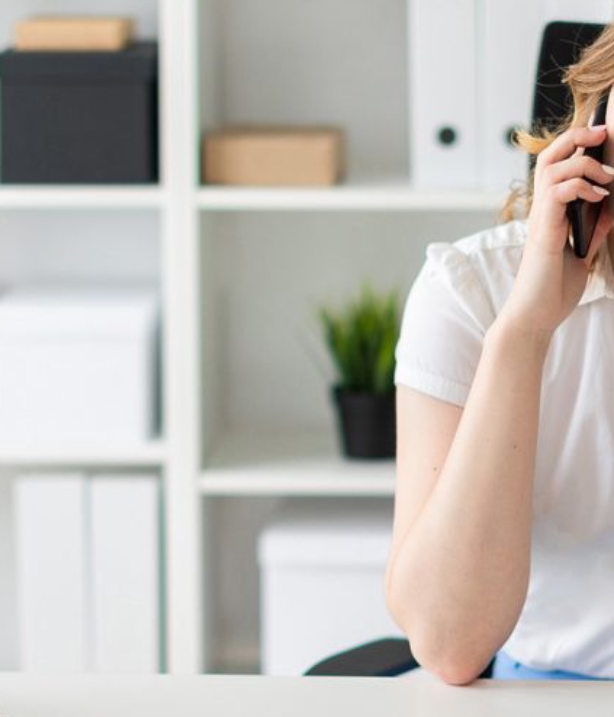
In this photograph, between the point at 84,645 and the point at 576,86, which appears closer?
the point at 576,86

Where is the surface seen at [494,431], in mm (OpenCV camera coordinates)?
(155, 61, 2136)

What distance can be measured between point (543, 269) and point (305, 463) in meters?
2.14

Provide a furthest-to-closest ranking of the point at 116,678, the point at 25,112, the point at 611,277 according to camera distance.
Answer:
1. the point at 25,112
2. the point at 611,277
3. the point at 116,678

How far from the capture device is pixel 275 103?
4555 mm

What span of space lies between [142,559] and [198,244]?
549 mm

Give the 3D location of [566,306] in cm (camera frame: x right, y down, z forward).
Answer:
(23, -5, 227)

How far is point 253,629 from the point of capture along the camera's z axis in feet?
15.9

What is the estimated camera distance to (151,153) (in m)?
4.13

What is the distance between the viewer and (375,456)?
4.33 meters

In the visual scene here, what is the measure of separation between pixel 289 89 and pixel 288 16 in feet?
0.42

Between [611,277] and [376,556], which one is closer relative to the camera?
[611,277]

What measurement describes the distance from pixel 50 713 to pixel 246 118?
289cm

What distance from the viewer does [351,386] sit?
14.2ft

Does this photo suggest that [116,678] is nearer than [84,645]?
Yes

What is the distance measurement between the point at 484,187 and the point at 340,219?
0.56 metres

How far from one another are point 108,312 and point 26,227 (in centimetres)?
53

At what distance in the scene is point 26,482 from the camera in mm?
4319

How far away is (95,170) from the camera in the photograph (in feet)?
13.6

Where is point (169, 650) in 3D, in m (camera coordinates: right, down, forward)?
(-0.23, 0.49, 4.31)

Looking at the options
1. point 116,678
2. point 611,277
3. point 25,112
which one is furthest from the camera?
point 25,112

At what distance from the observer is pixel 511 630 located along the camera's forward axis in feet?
7.10

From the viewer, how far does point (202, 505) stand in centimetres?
433
